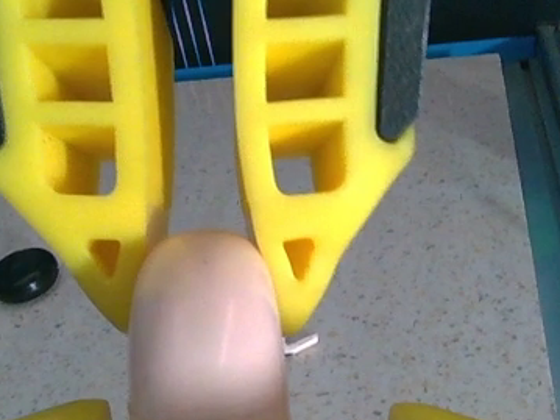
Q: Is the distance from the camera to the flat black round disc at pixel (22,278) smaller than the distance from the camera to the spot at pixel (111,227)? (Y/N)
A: N
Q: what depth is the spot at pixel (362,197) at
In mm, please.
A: 88 mm
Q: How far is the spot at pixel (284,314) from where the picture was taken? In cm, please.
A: 9.2 cm
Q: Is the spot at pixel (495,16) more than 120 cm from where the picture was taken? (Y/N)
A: N
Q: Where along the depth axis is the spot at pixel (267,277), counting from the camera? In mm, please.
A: 83 mm
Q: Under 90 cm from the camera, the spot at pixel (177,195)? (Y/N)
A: Y
